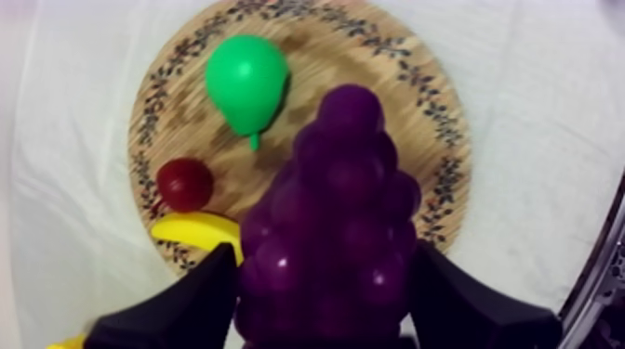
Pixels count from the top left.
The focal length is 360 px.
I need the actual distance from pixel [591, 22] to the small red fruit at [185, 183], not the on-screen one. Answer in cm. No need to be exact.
~41 cm
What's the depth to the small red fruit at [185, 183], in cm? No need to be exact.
~30 cm
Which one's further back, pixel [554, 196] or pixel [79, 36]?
pixel [79, 36]
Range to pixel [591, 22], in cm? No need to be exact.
~24 cm
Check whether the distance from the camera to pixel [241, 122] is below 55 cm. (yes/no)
yes
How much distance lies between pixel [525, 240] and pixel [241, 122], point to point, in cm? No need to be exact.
~28 cm
